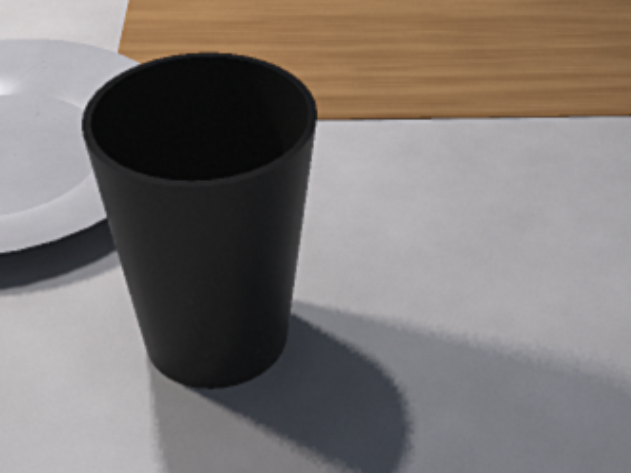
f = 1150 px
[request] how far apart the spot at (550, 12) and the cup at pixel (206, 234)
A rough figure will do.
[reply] Around 36 cm
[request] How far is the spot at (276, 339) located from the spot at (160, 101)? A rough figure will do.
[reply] Around 10 cm
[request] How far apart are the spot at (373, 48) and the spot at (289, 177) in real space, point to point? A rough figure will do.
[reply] Around 26 cm
